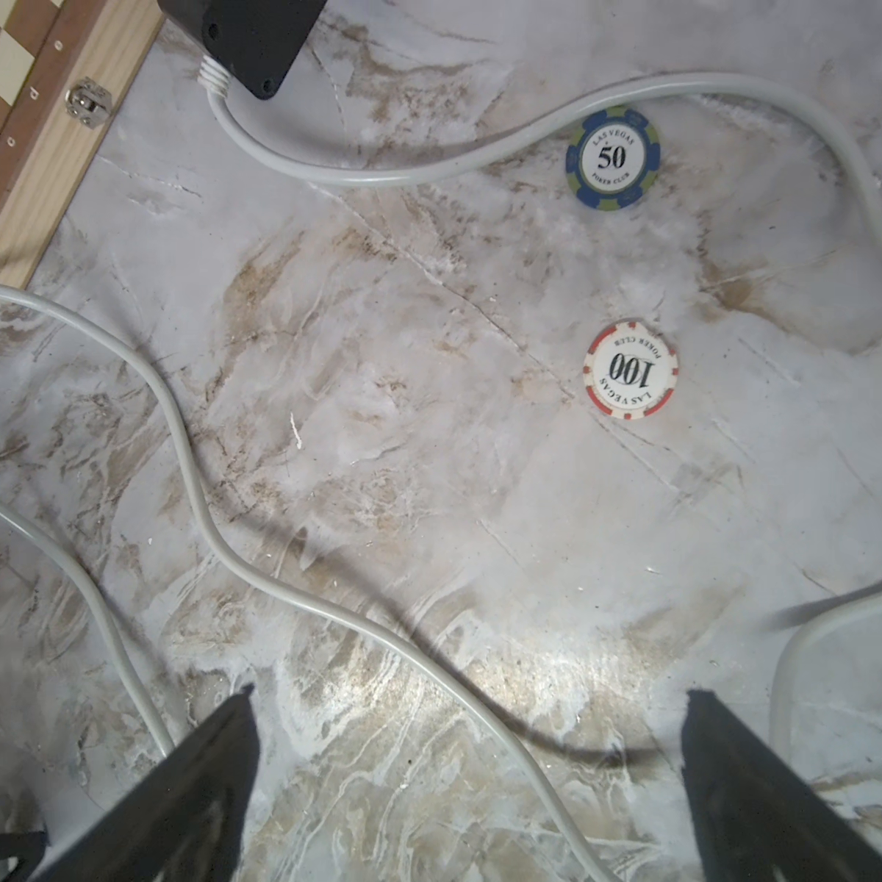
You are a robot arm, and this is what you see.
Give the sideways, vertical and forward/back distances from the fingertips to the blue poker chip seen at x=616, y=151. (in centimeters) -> 6cm right / 10cm up / 18cm forward
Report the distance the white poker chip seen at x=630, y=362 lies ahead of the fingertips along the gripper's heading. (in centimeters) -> 15cm
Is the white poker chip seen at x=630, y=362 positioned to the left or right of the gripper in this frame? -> right
